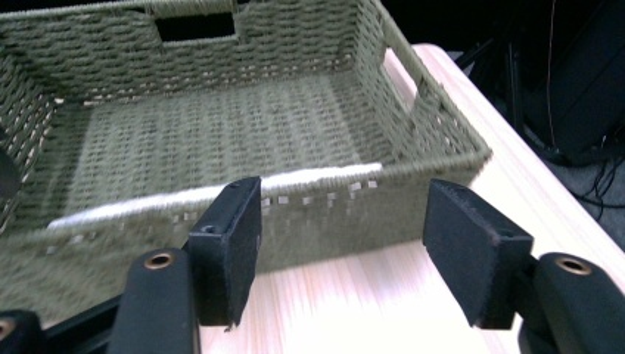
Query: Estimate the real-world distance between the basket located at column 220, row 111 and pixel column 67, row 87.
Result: roughly 0.170 m
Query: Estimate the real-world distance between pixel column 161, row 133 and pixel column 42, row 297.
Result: roughly 0.204 m
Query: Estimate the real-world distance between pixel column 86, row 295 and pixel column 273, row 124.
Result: roughly 0.241 m
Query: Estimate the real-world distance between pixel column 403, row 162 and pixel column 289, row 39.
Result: roughly 0.201 m
